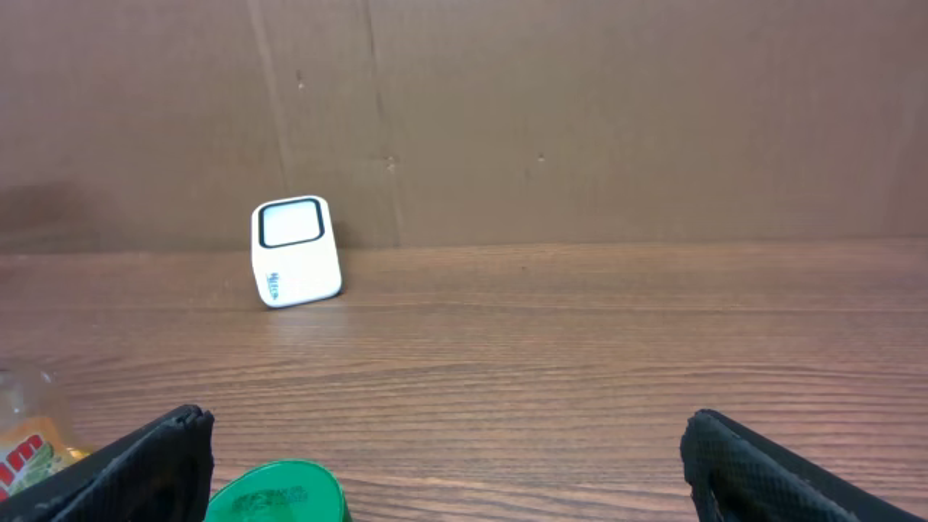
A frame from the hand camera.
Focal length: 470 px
1. The green lid is where the bottle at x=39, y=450 has to end up. Which way does it move, left or right?
(A) left
(B) right
(B)
2. Assess: does a 0.2 m forward motion of the gripper leave the fingertips short of the bottle?
(A) No
(B) Yes
(A)
